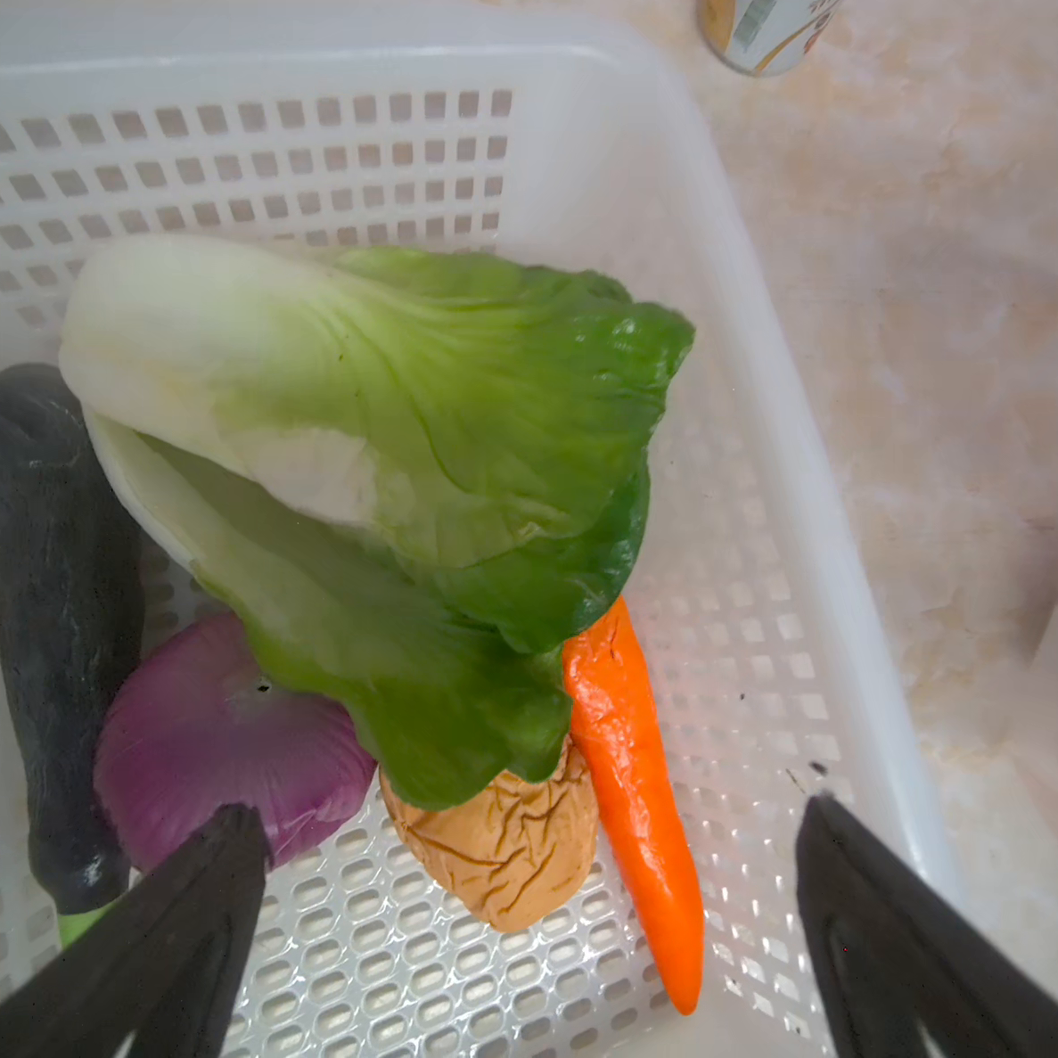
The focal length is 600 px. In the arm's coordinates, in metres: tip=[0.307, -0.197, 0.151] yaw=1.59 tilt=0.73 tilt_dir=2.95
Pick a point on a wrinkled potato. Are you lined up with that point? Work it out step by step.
Wrinkled potato: pixel (511, 849)
Going straight down, the gripper lands at: (473, 775)
Offset right in the image ≈ 0.015 m
Offset up in the image ≈ -0.023 m
Image right, in the arm's axes = (cos(yaw), sin(yaw)) = (cos(1.59), sin(1.59)) = (-0.019, 1.000)
Image up, in the arm's axes = (-sin(yaw), cos(yaw)) = (-1.000, -0.019)
Move = offset right · image right + offset up · image up = 0.015 · (-0.019, 1.000) + (-0.023) · (-1.000, -0.019) = (0.023, 0.015) m
New position = tip + move = (0.307, -0.197) + (0.023, 0.015) = (0.330, -0.182) m
Distance to move = √(0.023² + 0.015²) = 0.027 m
Lined up (within 0.02 m)? 0.027 ≥ 0.02, so no
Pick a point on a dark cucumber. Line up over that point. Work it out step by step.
Dark cucumber: pixel (56, 591)
Going straight down, the gripper lands at: (473, 775)
Offset right in the image ≈ -0.120 m
Offset up in the image ≈ 0.045 m
Image right, in the arm's axes = (cos(yaw), sin(yaw)) = (cos(1.59), sin(1.59)) = (-0.019, 1.000)
Image up, in the arm's axes = (-sin(yaw), cos(yaw)) = (-1.000, -0.019)
Move = offset right · image right + offset up · image up = -0.120 · (-0.019, 1.000) + 0.045 · (-1.000, -0.019) = (-0.043, -0.121) m
New position = tip + move = (0.307, -0.197) + (-0.043, -0.121) = (0.264, -0.318) m
Distance to move = √((-0.043)² + (-0.121)²) = 0.128 m
Lined up before the move (within 0.02 m)? 0.128 ≥ 0.02, so no
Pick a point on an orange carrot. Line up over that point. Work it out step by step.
Orange carrot: pixel (631, 775)
Going straight down, the gripper lands at: (473, 775)
Offset right in the image ≈ 0.060 m
Offset up in the image ≈ -0.009 m
Image right, in the arm's axes = (cos(yaw), sin(yaw)) = (cos(1.59), sin(1.59)) = (-0.019, 1.000)
Image up, in the arm's axes = (-sin(yaw), cos(yaw)) = (-1.000, -0.019)
Move = offset right · image right + offset up · image up = 0.060 · (-0.019, 1.000) + (-0.009) · (-1.000, -0.019) = (0.008, 0.060) m
New position = tip + move = (0.307, -0.197) + (0.008, 0.060) = (0.315, -0.137) m
Distance to move = √(0.008² + 0.060²) = 0.061 m
Lined up before the move (within 0.02 m)? 0.061 ≥ 0.02, so no
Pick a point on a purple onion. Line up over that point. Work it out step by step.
Purple onion: pixel (214, 738)
Going straight down, the gripper lands at: (473, 775)
Offset right in the image ≈ -0.065 m
Offset up in the image ≈ 0.008 m
Image right, in the arm's axes = (cos(yaw), sin(yaw)) = (cos(1.59), sin(1.59)) = (-0.019, 1.000)
Image up, in the arm's axes = (-sin(yaw), cos(yaw)) = (-1.000, -0.019)
Move = offset right · image right + offset up · image up = -0.065 · (-0.019, 1.000) + 0.008 · (-1.000, -0.019) = (-0.007, -0.065) m
New position = tip + move = (0.307, -0.197) + (-0.007, -0.065) = (0.300, -0.262) m
Distance to move = √((-0.007)² + (-0.065)²) = 0.065 m
Lined up before the move (within 0.02 m)? 0.065 ≥ 0.02, so no
